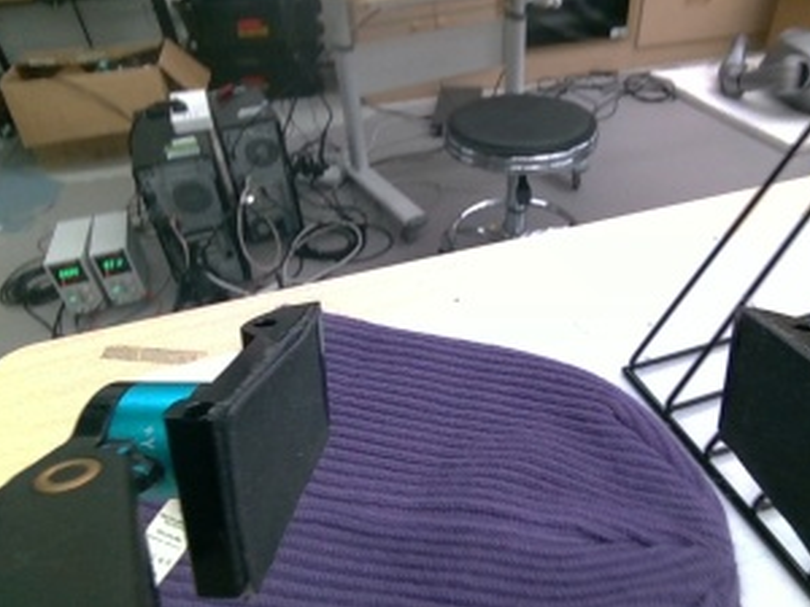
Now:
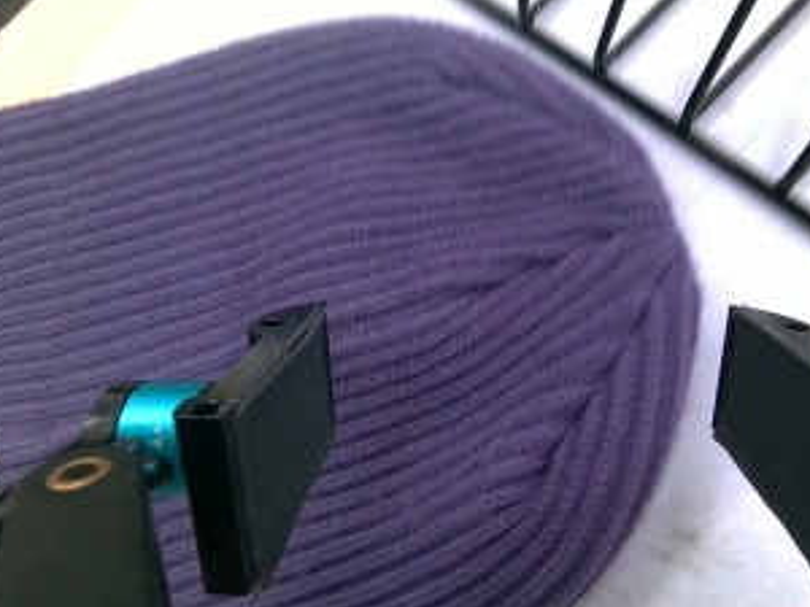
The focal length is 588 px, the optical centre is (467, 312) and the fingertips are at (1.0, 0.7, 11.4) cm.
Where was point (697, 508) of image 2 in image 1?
out of view
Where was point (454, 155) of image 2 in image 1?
[606, 458]
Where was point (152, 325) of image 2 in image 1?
[375, 465]
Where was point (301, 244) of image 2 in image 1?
[494, 462]
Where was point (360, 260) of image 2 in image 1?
[527, 487]
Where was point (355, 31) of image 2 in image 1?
[570, 370]
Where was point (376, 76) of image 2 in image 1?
[574, 398]
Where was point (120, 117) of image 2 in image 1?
[411, 350]
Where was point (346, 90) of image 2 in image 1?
[553, 397]
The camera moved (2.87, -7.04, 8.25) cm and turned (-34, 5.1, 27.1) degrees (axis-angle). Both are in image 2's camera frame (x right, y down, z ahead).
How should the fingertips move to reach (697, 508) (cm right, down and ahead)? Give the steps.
Match in image 1: out of view, so can't triangulate
Depth: about 15.0 cm
Right of the camera = (x - centre x) * depth / focal length = (697 - 467) * 15.0 / 588 = 5.9 cm
Down from the camera = (y - centre y) * depth / focal length = (508 - 312) * 15.0 / 588 = 5.0 cm
From the fingertips = (right, down, depth) - fingertips = (5.9, 5.0, 15.0) - (1.0, 0.7, 11.4) = (4.9, 4.3, 3.6) cm
Between the fingers? no
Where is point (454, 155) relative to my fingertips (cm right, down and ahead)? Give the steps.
Match in image 1: (606, 458)
Lens distortion: small
With the camera's turn undone = (606, 458) rotated by (34, -5.1, -27.1) degrees = (526, 38)
Parallax in y = 38 - 155 = -117 px
Pixels from centre = 38 - 312 = -274 px
Depth = (focal length * move down - pixels from centre * move ahead) / parallax = (588 * (-7.04) - (-274) * 8.25) / (-117) = (-4139.52 - (-2260.5)) / (-117) = -1879.02 / (-117) = 16.1 cm
Right of the camera = (x - centre x) * depth / focal length = (454 - 467) * 16.1 / 588 = -0.4 cm
Down from the camera = (y - centre y) * depth / focal length = (155 - 312) * 16.1 / 588 = -4.3 cm
From the fingertips = (right, down, depth) - fingertips = (-0.4, -4.3, 16.1) - (1.0, 0.7, 11.4) = (-1.4, -5.0, 4.7) cm
Between the fingers? no
